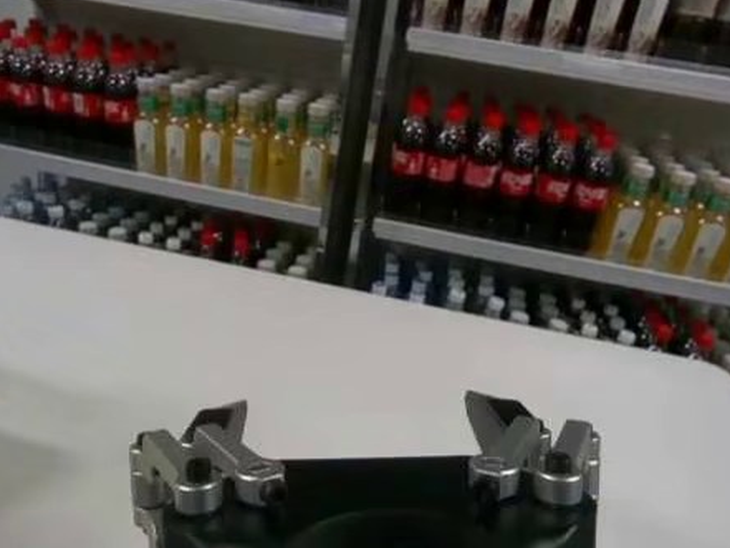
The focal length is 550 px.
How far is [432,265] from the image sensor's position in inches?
52.43

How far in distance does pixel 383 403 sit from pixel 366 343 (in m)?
0.090

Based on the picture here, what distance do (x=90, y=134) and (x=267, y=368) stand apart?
0.944 meters

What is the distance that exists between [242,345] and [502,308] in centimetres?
82.2

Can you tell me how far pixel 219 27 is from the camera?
52.04 inches

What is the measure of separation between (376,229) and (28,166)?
768mm

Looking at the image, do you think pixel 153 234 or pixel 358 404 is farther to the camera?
pixel 153 234

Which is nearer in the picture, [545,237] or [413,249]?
[545,237]

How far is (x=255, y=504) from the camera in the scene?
6.15 inches

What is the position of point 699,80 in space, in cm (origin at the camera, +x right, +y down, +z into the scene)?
(56.2, -32.5, 94.6)

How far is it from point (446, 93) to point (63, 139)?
2.816ft

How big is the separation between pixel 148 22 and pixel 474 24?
32.69 inches

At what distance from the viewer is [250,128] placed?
3.656 ft

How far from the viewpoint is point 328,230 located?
40.89 inches

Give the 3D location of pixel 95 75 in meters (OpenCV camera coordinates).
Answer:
(-0.556, -0.408, 1.117)

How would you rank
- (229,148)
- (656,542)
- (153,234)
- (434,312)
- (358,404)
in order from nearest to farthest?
(656,542)
(358,404)
(434,312)
(229,148)
(153,234)

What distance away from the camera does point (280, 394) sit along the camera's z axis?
1.439 ft

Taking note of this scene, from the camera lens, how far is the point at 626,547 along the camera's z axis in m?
0.352

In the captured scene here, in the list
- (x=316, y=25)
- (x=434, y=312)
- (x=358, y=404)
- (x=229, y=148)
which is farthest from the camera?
(x=229, y=148)

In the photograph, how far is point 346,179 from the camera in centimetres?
100.4

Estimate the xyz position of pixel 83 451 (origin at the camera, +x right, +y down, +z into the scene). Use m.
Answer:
(-0.186, 0.117, 0.351)

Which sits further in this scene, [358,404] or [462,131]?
[462,131]

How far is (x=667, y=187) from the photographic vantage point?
1.038m
